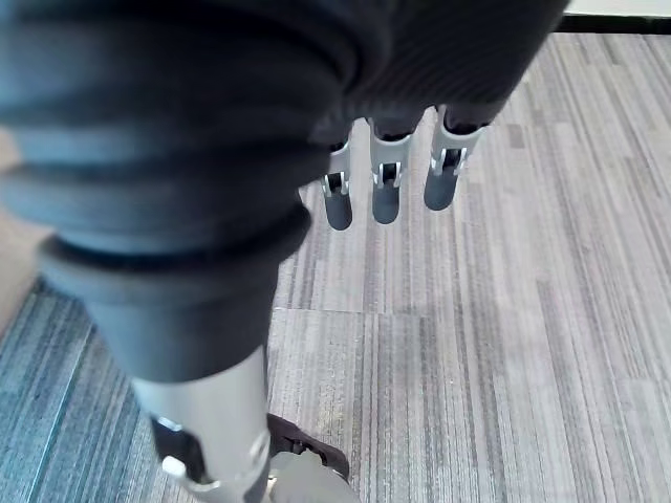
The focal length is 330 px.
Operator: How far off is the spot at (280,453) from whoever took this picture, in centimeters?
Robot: 27.7 centimeters.
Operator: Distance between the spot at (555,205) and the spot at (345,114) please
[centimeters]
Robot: 66.7 centimeters.
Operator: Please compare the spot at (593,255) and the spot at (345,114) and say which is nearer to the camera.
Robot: The spot at (345,114).
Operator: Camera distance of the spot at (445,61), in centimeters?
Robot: 6.9 centimeters.
